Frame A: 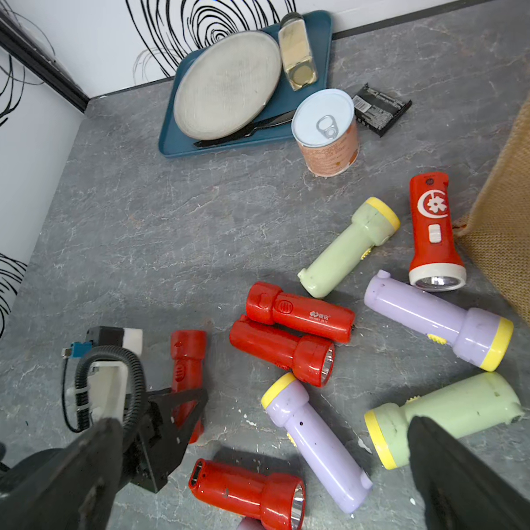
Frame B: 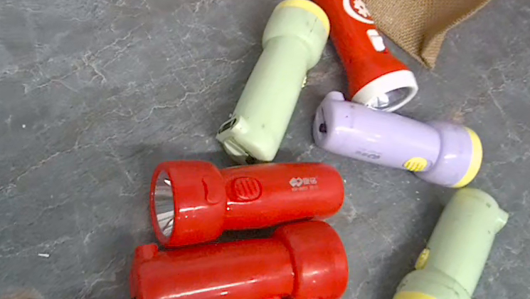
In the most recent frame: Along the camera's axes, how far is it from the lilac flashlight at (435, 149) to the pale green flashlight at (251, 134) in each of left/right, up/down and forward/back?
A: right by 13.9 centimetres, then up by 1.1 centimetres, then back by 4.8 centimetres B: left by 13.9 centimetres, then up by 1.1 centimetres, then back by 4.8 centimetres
B: left by 13.9 centimetres, then up by 1.1 centimetres, then back by 4.8 centimetres
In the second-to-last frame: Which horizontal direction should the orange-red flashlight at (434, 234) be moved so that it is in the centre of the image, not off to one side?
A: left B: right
A: left
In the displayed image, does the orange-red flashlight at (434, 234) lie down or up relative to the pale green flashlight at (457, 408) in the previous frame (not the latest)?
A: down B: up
B: up
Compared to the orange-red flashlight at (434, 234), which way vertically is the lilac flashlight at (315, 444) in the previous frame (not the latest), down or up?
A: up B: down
B: down
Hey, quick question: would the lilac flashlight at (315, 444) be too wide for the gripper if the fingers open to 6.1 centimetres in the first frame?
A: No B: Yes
A: No
